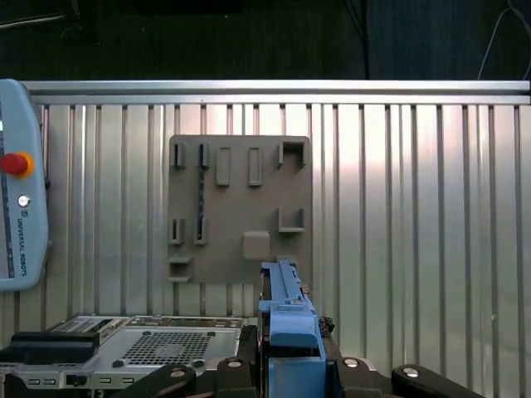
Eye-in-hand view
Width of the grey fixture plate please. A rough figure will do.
21 centimetres
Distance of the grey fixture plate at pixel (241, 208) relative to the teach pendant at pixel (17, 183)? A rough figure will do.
31 centimetres
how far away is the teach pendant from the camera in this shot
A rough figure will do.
44 centimetres
